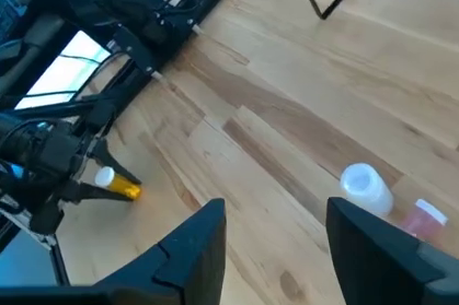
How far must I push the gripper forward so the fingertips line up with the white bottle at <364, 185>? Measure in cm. about 16.3 centimeters
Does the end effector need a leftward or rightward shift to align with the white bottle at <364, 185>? right
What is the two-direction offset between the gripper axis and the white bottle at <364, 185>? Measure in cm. right 8.3 centimeters, down 7.0 centimeters
